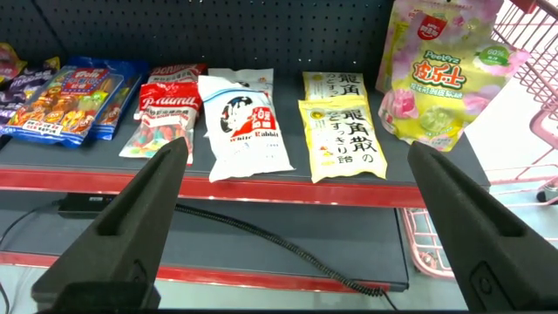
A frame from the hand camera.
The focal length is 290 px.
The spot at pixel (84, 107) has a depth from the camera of 51.3 cm.
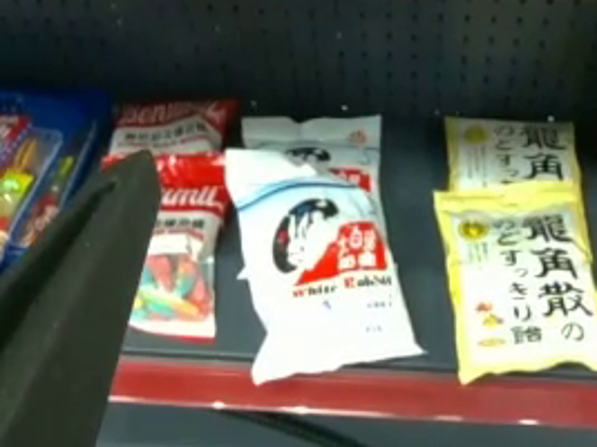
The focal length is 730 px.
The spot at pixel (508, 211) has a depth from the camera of 62.7 cm.
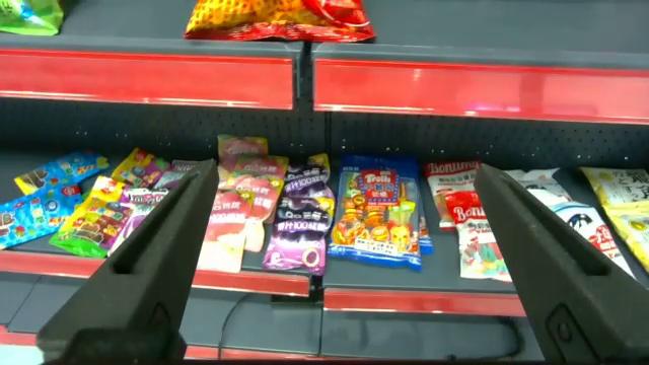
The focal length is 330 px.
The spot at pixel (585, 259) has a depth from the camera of 8.3 cm.
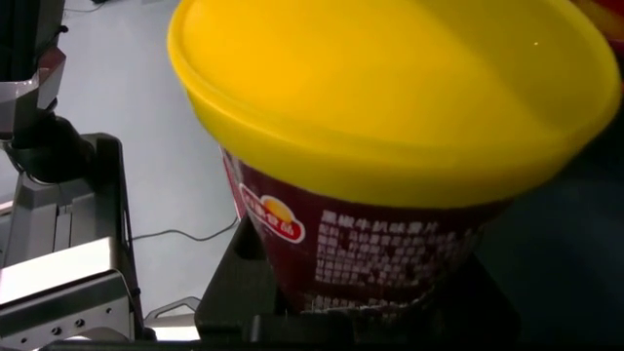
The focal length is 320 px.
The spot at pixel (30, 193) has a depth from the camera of 47.0 cm.
